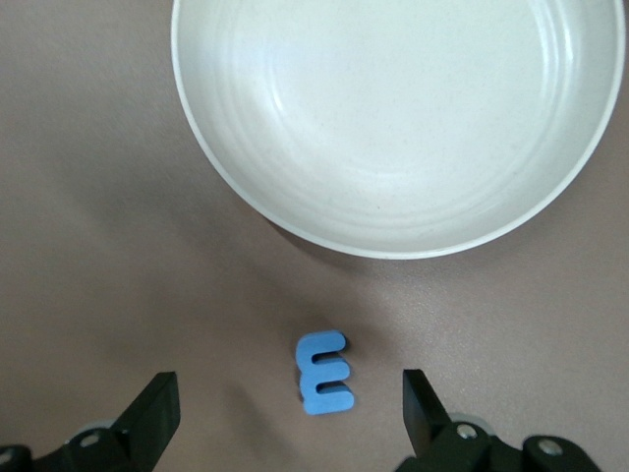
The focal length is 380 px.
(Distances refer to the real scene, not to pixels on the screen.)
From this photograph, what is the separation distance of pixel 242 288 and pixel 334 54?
4.84 inches

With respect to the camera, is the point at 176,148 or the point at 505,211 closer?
the point at 505,211

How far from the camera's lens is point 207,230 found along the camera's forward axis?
186 mm

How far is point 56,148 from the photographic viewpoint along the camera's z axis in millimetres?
187

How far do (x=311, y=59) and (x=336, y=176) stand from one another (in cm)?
5.9

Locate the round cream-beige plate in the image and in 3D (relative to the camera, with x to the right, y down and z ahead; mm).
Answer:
[393,129], at (37, -53, 185)

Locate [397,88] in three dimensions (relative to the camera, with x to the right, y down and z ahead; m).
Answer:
(0.039, -0.073, 0.185)

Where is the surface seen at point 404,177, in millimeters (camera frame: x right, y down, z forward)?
(42, -29, 184)

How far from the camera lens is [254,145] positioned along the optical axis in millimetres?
179

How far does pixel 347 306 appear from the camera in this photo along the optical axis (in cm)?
18.5

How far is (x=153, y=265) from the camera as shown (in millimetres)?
184

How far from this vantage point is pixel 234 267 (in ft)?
0.606

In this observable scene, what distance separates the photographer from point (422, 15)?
18.7cm

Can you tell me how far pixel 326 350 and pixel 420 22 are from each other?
16.7 centimetres

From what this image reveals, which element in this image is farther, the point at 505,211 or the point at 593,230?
the point at 593,230

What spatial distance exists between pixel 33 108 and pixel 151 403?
160mm

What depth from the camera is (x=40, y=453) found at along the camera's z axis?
179 millimetres
